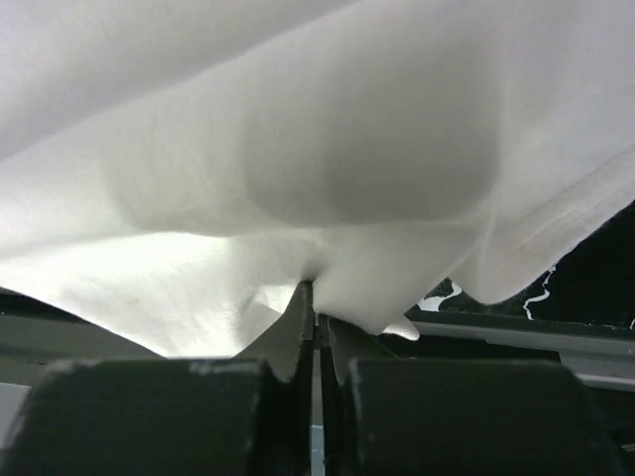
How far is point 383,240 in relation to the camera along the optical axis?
120 millimetres

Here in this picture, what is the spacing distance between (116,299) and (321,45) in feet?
0.466

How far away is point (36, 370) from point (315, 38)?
306mm

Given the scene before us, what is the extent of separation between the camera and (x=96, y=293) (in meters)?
0.167

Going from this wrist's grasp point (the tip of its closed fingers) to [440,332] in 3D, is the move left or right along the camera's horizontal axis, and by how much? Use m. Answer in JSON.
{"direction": "right", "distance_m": 0.057}

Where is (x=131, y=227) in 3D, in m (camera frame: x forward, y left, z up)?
(0.132, 0.065, 0.005)

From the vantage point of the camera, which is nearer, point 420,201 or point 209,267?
point 420,201

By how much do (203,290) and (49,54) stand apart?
0.091 m

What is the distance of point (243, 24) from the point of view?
0.081m

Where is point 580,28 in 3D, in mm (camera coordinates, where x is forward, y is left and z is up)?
(73, -49, 40)

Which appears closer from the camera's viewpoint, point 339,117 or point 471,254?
point 339,117

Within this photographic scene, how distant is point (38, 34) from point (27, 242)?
0.285ft

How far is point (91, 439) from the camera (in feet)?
0.099

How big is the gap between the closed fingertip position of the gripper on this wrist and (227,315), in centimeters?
4.1

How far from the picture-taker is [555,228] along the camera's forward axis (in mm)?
105

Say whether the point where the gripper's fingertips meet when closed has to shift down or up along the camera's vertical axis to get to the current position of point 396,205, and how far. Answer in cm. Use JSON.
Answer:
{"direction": "up", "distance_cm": 3.0}

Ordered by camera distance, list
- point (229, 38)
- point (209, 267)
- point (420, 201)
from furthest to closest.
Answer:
1. point (209, 267)
2. point (420, 201)
3. point (229, 38)

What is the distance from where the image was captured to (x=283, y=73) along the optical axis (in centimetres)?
8.7

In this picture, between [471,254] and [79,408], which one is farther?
[471,254]

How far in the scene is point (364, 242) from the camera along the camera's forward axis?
12.2 cm

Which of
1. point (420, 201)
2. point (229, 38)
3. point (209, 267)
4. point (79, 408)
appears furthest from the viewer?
point (209, 267)

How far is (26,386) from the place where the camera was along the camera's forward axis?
30.7cm

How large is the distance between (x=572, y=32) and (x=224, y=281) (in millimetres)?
125

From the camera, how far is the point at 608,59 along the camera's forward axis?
75mm

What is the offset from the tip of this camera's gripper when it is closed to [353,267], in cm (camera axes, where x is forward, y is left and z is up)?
(-2.4, -1.2, 1.1)

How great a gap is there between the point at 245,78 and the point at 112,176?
0.182ft

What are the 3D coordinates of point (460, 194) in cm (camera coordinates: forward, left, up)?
(10.4, -3.7, 1.3)
